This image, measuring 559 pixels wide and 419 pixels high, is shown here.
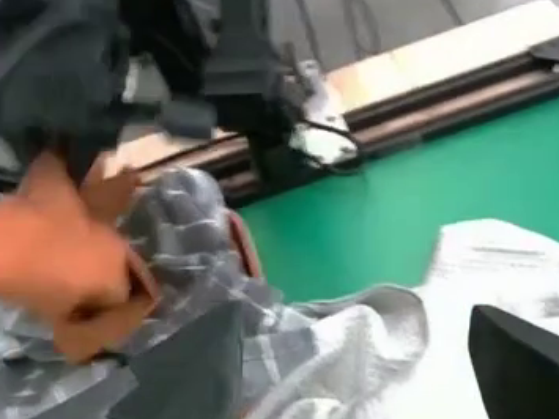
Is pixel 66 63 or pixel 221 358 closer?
pixel 221 358

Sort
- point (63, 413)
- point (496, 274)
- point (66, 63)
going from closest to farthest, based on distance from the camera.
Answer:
point (63, 413) < point (66, 63) < point (496, 274)

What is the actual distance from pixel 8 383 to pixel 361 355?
0.25 m

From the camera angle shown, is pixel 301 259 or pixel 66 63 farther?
pixel 301 259

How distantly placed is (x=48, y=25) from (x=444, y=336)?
1.030 ft

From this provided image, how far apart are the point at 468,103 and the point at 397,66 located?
12.6 centimetres

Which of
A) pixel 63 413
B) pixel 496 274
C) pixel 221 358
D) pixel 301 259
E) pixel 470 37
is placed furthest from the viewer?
pixel 470 37

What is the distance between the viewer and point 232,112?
0.50m

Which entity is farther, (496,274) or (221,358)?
(496,274)

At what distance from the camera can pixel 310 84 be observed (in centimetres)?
66.0

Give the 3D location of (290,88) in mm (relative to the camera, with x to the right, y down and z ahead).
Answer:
(12, -120, 517)

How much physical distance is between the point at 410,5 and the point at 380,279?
80.19 inches

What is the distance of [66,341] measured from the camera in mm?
315

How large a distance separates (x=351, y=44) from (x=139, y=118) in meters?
1.93

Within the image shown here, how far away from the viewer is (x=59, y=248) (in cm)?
28.8

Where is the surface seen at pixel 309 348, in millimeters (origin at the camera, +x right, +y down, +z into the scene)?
(22, 101, 363)

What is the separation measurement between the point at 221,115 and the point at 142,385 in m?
0.46

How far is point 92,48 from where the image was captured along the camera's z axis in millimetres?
260

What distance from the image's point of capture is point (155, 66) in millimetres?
855

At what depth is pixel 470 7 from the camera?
2.12m

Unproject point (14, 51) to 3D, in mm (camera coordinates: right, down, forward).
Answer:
(-128, -76, 259)

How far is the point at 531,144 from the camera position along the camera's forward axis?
0.54 m

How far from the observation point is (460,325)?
0.36 m
